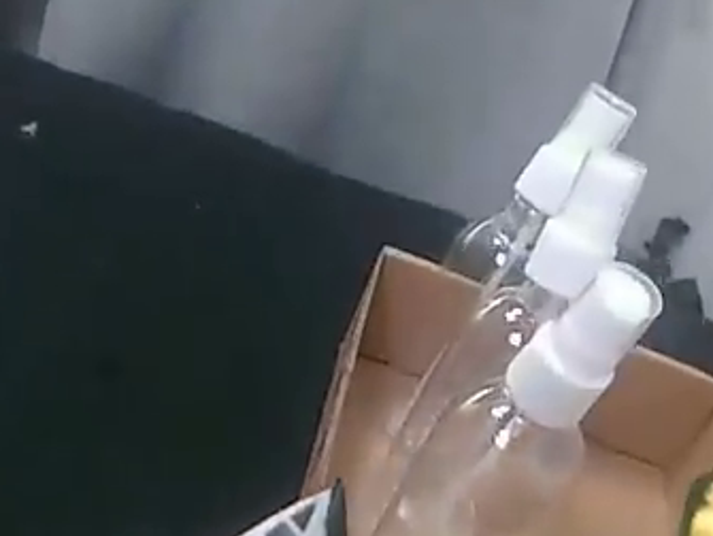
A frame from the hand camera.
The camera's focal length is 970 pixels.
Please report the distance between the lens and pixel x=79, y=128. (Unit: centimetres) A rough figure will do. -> 47 cm
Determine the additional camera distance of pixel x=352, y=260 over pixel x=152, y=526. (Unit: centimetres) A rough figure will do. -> 16 cm
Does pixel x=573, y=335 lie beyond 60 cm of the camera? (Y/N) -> N
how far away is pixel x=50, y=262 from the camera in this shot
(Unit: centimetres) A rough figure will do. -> 39 cm
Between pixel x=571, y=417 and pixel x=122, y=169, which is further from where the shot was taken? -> Pixel x=122, y=169
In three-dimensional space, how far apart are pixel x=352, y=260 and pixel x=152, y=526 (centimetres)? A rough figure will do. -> 19 cm
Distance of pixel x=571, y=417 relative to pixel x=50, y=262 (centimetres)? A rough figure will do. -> 23 cm
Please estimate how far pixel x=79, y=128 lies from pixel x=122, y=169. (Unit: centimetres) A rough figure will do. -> 3 cm
